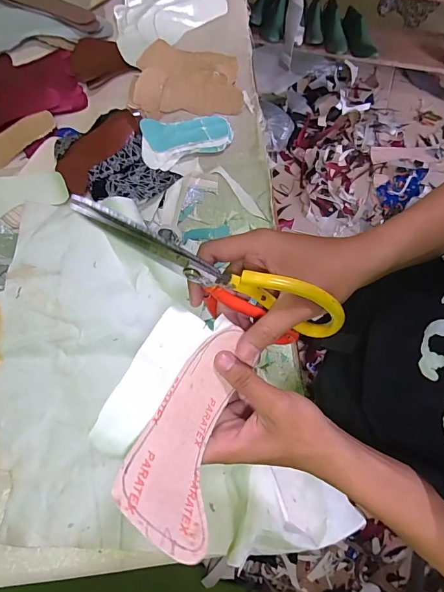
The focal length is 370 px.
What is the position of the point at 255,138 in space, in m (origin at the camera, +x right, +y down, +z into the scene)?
(0.069, -0.317, 0.753)

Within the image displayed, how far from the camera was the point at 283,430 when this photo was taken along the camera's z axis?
27.3cm

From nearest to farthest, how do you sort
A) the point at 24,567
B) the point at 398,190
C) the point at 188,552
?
the point at 188,552
the point at 24,567
the point at 398,190

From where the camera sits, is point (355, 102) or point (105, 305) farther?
point (355, 102)

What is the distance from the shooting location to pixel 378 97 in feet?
5.324

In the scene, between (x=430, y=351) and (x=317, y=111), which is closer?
(x=430, y=351)

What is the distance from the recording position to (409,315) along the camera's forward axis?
352mm

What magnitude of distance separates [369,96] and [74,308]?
5.156 feet

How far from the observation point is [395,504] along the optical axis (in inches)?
10.97

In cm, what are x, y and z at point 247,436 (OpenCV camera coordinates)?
(2.0, 10.6, 28.0)

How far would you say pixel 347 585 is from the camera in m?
1.180

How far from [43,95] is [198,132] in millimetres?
320

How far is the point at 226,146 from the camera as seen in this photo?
29.44 inches

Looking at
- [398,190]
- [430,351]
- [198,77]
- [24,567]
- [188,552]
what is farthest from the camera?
[398,190]

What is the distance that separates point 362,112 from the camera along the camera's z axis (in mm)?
1579

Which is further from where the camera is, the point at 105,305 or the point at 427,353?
the point at 105,305

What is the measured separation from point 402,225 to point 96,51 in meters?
0.782

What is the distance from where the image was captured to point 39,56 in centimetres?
81.1

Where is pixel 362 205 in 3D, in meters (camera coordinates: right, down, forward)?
(0.587, -0.377, 1.524)

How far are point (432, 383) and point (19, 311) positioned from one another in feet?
2.138

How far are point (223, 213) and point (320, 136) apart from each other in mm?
1088

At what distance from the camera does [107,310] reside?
674 millimetres

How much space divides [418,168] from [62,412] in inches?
62.64
